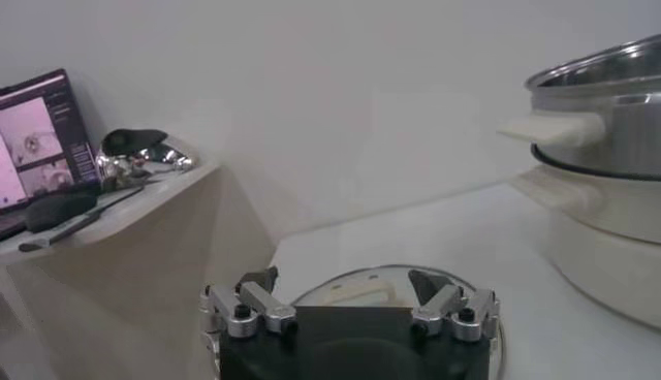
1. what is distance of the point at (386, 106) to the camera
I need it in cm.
about 65.8 centimeters
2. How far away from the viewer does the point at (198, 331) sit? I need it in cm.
about 85.9 centimeters
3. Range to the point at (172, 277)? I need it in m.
about 0.816 meters
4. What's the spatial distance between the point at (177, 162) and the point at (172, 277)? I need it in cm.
about 31.7 centimeters
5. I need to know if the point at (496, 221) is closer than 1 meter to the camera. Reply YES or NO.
YES
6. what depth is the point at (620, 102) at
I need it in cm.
about 23.6 centimeters
